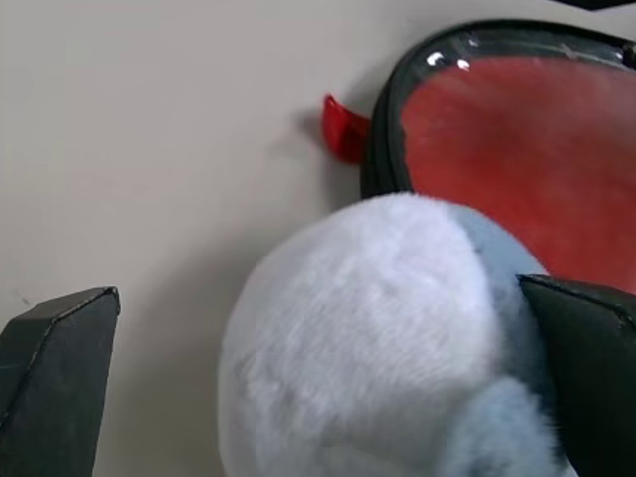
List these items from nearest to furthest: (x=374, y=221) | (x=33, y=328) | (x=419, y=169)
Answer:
(x=33, y=328) < (x=374, y=221) < (x=419, y=169)

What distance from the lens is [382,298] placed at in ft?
0.310

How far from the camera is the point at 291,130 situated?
20.7 centimetres

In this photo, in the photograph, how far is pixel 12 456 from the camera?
59 millimetres

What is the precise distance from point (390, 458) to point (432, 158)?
126 millimetres

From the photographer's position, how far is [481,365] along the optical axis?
0.087 metres

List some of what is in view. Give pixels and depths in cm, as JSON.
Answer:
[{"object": "fluffy white ball", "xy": [376, 367], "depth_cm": 8.9}]

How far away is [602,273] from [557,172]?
0.039 meters

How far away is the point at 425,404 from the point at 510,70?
0.585 feet

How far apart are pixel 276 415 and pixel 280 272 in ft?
0.085

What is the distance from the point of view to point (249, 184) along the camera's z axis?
0.189 metres

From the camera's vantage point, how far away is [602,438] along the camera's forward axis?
0.260ft

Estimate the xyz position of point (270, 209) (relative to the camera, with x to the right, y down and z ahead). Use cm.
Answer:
(-1.5, -0.9, 18.6)

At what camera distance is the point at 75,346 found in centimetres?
7.8

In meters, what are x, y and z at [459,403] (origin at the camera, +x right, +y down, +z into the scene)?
(0.020, 0.023, 0.084)

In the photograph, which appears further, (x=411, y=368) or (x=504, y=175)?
(x=504, y=175)

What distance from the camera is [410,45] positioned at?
0.809 feet

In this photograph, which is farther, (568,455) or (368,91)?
(368,91)
